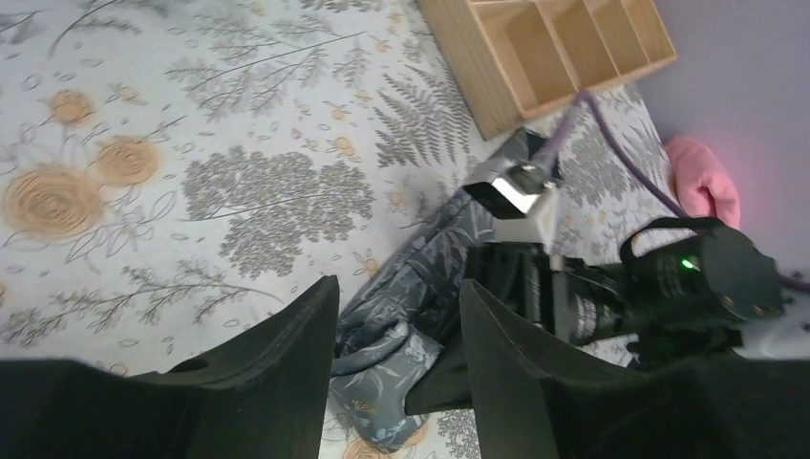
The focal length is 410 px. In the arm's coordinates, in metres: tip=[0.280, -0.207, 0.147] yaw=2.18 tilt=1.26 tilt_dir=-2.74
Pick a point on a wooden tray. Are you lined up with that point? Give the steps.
Wooden tray: pixel (535, 50)
Spot straight below the gripper: (281, 320)
Gap right in the picture ≈ 0.236 m
Gap up in the picture ≈ 0.303 m
Picture right, in the arm's axes = (cos(yaw), sin(yaw)) = (cos(2.18), sin(2.18)) = (-0.572, 0.820)
Picture up, in the arm's axes = (-sin(yaw), cos(yaw)) = (-0.820, -0.572)
Move = gap right * picture right + gap up * picture up = 0.236 * (-0.572, 0.820) + 0.303 * (-0.820, -0.572) = (-0.383, 0.020) m
Goal = tip + move = (0.280, -0.207) + (-0.383, 0.020) = (-0.103, -0.187) m
Distance to move = sqrt((-0.383)^2 + 0.020^2) = 0.384 m
Lined up (within 0.02 m)? 0.384 >= 0.02, so no
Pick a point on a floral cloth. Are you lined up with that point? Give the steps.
Floral cloth: pixel (240, 139)
Spot straight below the gripper: (281, 320)
Gap right in the picture ≈ -0.041 m
Gap up in the picture ≈ 0.116 m
Picture right, in the arm's axes = (cos(yaw), sin(yaw)) = (cos(2.18), sin(2.18)) = (-0.572, 0.820)
Picture up, in the arm's axes = (-sin(yaw), cos(yaw)) = (-0.820, -0.572)
Move = gap right * picture right + gap up * picture up = -0.041 * (-0.572, 0.820) + 0.116 * (-0.820, -0.572) = (-0.072, -0.100) m
Goal = tip + move = (0.280, -0.207) + (-0.072, -0.100) = (0.208, -0.307) m
Distance to move = sqrt((-0.072)^2 + (-0.100)^2) = 0.123 m
Lined up (within 0.02 m)? 0.123 >= 0.02, so no
